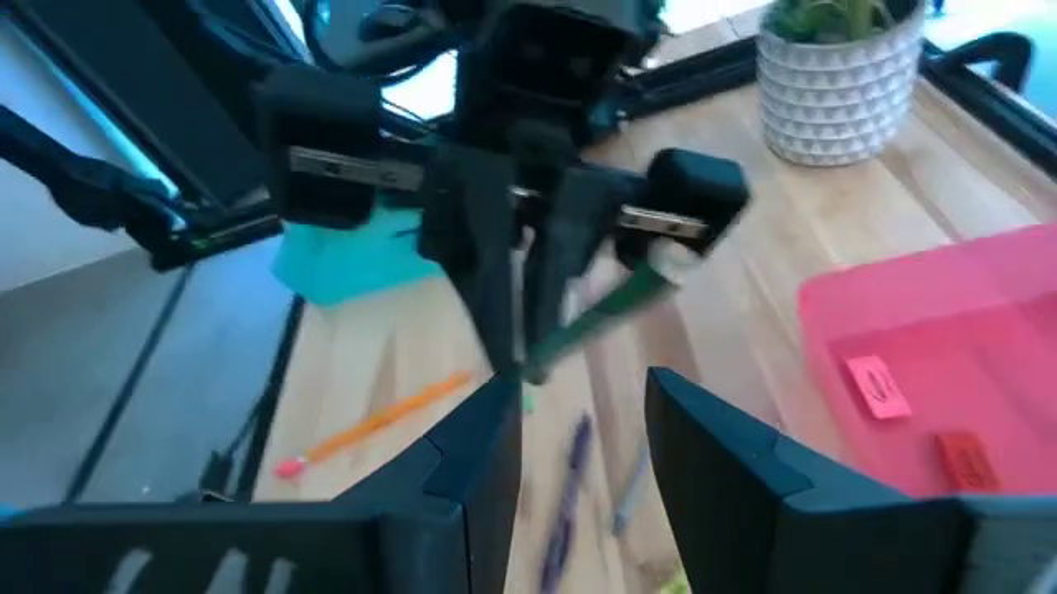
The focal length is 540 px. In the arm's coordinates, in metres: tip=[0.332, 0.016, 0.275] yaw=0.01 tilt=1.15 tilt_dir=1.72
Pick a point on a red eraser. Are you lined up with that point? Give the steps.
Red eraser: at (963, 454)
Spot straight below the gripper: below the image
Offset right in the image ≈ 0.175 m
Offset up in the image ≈ 0.097 m
Image right, in the arm's axes = (cos(yaw), sin(yaw)) = (cos(0.01), sin(0.01)) = (1.000, 0.010)
Image up, in the arm's axes = (-sin(yaw), cos(yaw)) = (-0.010, 1.000)
Move = offset right × image right + offset up × image up = 0.175 × (1.000, 0.010) + 0.097 × (-0.010, 1.000) = (0.174, 0.099) m
Goal = tip + move = (0.332, 0.016) + (0.174, 0.099) = (0.506, 0.115) m
Distance to move = √(0.174² + 0.099²) = 0.200 m
Lined up (within 0.02 m)? 0.200 ≥ 0.02, so no
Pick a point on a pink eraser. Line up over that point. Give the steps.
Pink eraser: at (879, 388)
Spot straight below the gripper: below the image
Offset right in the image ≈ 0.147 m
Offset up in the image ≈ 0.149 m
Image right, in the arm's axes = (cos(yaw), sin(yaw)) = (cos(0.01), sin(0.01)) = (1.000, 0.010)
Image up, in the arm's axes = (-sin(yaw), cos(yaw)) = (-0.010, 1.000)
Move = offset right × image right + offset up × image up = 0.147 × (1.000, 0.010) + 0.149 × (-0.010, 1.000) = (0.146, 0.150) m
Goal = tip + move = (0.332, 0.016) + (0.146, 0.150) = (0.478, 0.166) m
Distance to move = √(0.146² + 0.150²) = 0.209 m
Already lined up (within 0.02 m)? 0.209 ≥ 0.02, so no
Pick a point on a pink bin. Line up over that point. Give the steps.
Pink bin: at (942, 312)
Spot straight below the gripper: below the image
Offset right in the image ≈ 0.215 m
Offset up in the image ≈ 0.207 m
Image right, in the arm's axes = (cos(yaw), sin(yaw)) = (cos(0.01), sin(0.01)) = (1.000, 0.010)
Image up, in the arm's axes = (-sin(yaw), cos(yaw)) = (-0.010, 1.000)
Move = offset right × image right + offset up × image up = 0.215 × (1.000, 0.010) + 0.207 × (-0.010, 1.000) = (0.213, 0.209) m
Goal = tip + move = (0.332, 0.016) + (0.213, 0.209) = (0.545, 0.225) m
Distance to move = √(0.213² + 0.209²) = 0.298 m
Already lined up (within 0.02 m)? 0.298 ≥ 0.02, so no
